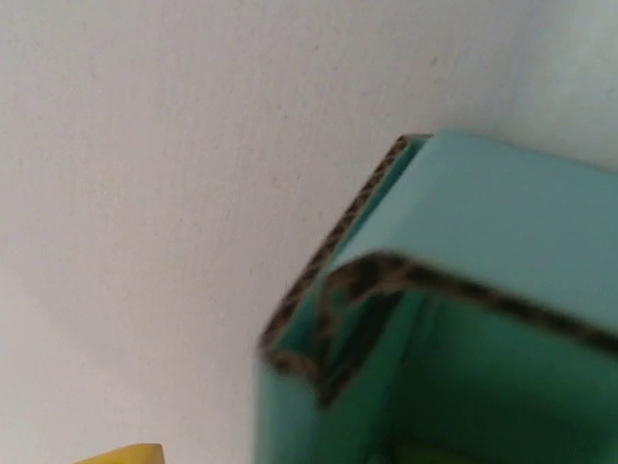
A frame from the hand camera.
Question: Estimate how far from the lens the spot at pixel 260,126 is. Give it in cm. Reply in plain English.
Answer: Along the camera's viewing axis, the spot at pixel 260,126 is 8.1 cm out.

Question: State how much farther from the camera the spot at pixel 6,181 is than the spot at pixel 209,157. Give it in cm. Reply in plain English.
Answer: The range offset of the spot at pixel 6,181 beyond the spot at pixel 209,157 is 3.4 cm.

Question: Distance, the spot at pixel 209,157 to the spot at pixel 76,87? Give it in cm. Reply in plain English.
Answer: The distance separating the spot at pixel 209,157 and the spot at pixel 76,87 is roughly 3.1 cm.

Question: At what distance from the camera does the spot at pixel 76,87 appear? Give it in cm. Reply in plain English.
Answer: From the viewpoint of this photo, the spot at pixel 76,87 is 9.7 cm away.

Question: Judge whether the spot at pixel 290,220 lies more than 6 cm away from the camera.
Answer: Yes

